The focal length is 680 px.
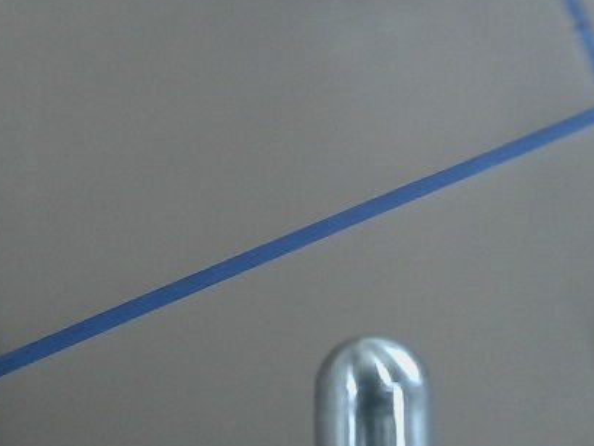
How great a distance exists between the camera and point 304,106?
1.472 ft

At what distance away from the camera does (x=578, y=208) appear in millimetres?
460

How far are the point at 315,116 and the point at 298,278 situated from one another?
109 millimetres

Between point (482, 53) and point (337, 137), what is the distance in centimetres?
12.8

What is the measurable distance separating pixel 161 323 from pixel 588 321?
275 mm

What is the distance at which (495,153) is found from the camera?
18.10 inches

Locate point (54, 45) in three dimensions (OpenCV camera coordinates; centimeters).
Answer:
(-15.1, -11.1, 43.3)

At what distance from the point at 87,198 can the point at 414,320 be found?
213 mm

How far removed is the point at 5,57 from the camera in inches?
16.81

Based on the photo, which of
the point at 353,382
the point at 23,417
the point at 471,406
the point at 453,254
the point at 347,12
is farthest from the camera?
the point at 347,12

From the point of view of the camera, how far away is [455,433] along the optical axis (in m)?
0.403

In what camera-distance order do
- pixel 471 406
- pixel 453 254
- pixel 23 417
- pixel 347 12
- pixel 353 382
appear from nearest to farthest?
1. pixel 353 382
2. pixel 23 417
3. pixel 471 406
4. pixel 453 254
5. pixel 347 12

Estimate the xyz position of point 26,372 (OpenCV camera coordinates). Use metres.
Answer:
(-0.149, 0.083, 0.379)

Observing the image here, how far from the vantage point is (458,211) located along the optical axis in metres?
0.446

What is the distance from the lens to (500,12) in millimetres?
488

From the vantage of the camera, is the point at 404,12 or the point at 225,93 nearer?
the point at 225,93

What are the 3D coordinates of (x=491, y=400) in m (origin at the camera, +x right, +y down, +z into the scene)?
(0.121, 0.110, 0.411)

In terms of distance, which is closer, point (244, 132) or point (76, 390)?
point (76, 390)

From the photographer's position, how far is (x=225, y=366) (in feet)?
1.304

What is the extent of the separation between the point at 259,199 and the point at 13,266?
0.148 metres

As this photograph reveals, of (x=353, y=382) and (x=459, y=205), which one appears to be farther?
(x=459, y=205)

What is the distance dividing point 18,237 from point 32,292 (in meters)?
0.034

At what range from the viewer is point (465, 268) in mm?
435
